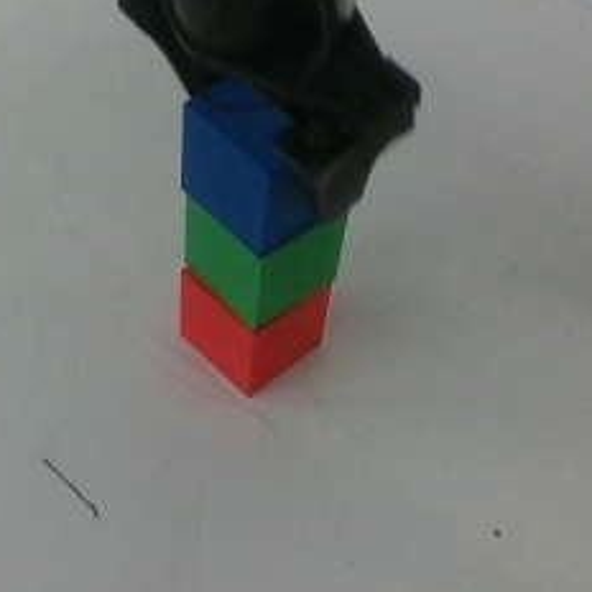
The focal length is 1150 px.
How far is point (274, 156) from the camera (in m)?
0.41
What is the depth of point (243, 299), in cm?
49.2
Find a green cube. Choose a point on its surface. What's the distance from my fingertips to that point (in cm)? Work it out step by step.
Where the fingertips would meet: pixel (276, 590), depth ≈ 11.9 cm
Green cube: pixel (266, 284), depth ≈ 47.5 cm
Forward = object depth - fingertip depth = 47.5 - 11.9 = 35.6 cm
Right of the fingertips ≈ 1.6 cm
Down from the fingertips ≈ -3.1 cm
Straight-line distance = √(forward² + right² + down²) = √(35.6² + 1.6² + (-3.1)²) = 35.8 cm
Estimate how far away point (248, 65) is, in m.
0.37
